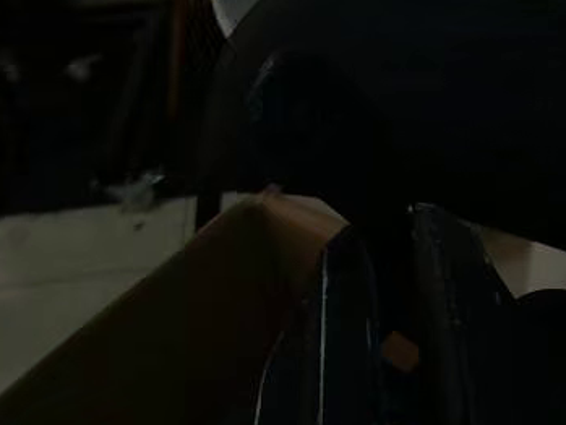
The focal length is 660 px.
**Which sits in front relative to the camera, the spot at (26,398) or the spot at (232,75)?**
the spot at (26,398)

**How long would a straight line from the spot at (459,347) to the spot at (506,101) be (m)?**
0.372 metres

**Are the camera and the spot at (544,30) separated by more than 0.2 metres? Return a boolean.**
true

